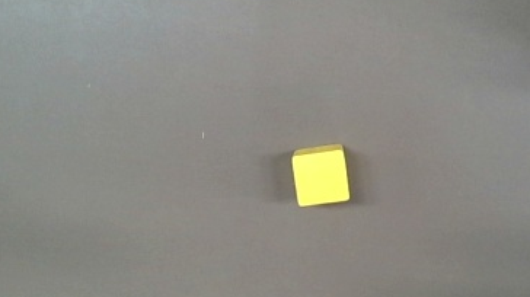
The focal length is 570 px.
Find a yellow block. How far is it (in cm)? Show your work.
Position in the image: (319, 176)
Opposite edges: (317, 145), (324, 206)
Span in the image = √((324 - 317)² + (206 - 145)²) = 61 px
Real span ≈ 5.8 cm
Distance = focal length · real span / span in the image = 570 · 5.8 / 61 = 54.2 cm
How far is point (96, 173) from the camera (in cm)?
60.6
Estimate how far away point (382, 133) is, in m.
0.58
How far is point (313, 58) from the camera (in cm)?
57.7
